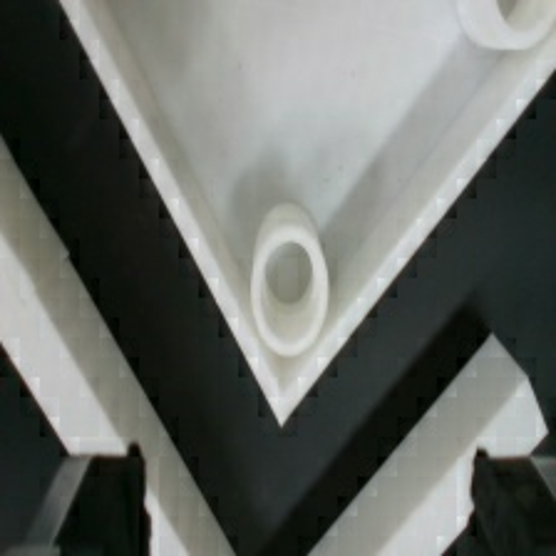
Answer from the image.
(1) How far off is the spot at (353, 390) from the spot at (31, 227)? Answer in cm. Round it.
Solution: 16 centimeters
(2) Distance of the spot at (348, 212) from the lens? Answer in cm. Round it.
Solution: 19 centimeters
(3) Say the depth of the spot at (433, 470). Answer in cm. Round it.
Solution: 19 centimeters
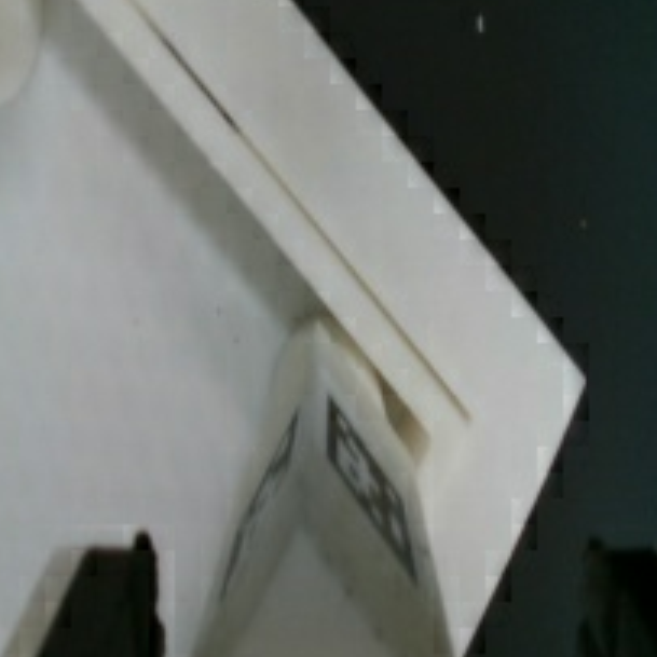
(4) How far off is the spot at (412, 577) from the spot at (351, 56)? Answer in cm. Round it.
Solution: 9 centimeters
(5) Distance of the spot at (292, 160) from the lens? Answer in cm. Round it.
Solution: 12 centimeters
(6) Say the depth of the spot at (516, 105). Answer in cm. Round it.
Solution: 14 centimeters
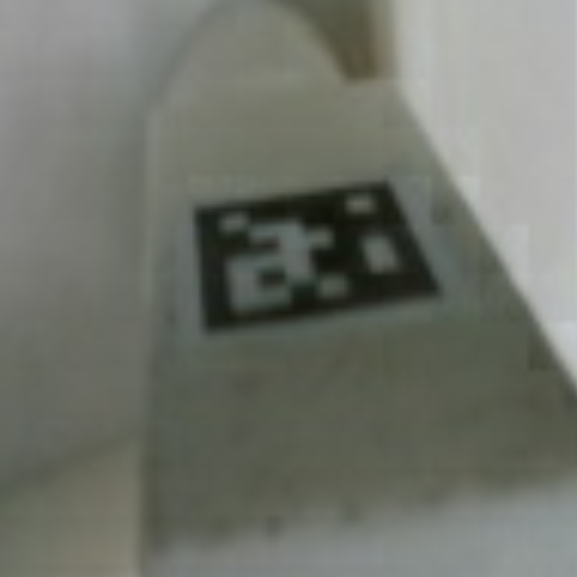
(7) How far off is the spot at (45, 15) from the spot at (452, 148)? Answer in cm. Round it.
Solution: 6 centimeters
(8) Distance of the spot at (458, 227) from the lens? Answer in cm. Round it.
Solution: 8 centimeters
(9) Say the depth of the spot at (470, 33). Answer in cm. Round it.
Solution: 12 centimeters
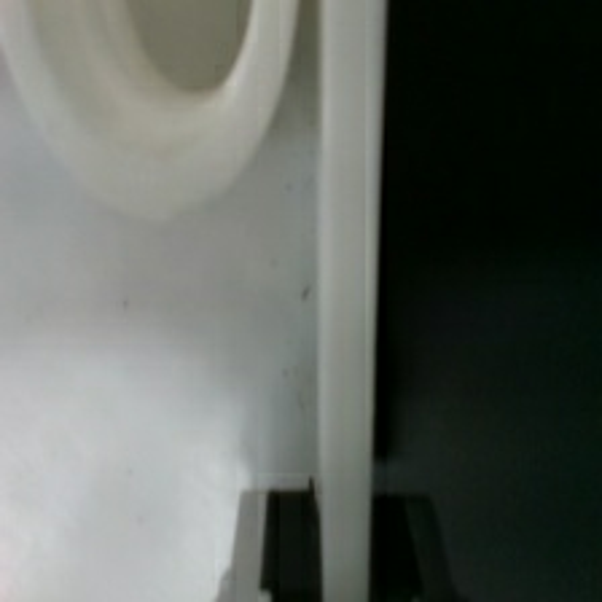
(10) How far off is the spot at (479, 251) from the spot at (442, 318)? Answer in cm. Round it.
Solution: 1 centimeter
(11) Distance of the spot at (581, 530) from the lens? Answer in cm. Round it.
Solution: 9 centimeters
(12) Say the depth of the spot at (479, 251). Answer in cm. Round it.
Solution: 7 centimeters
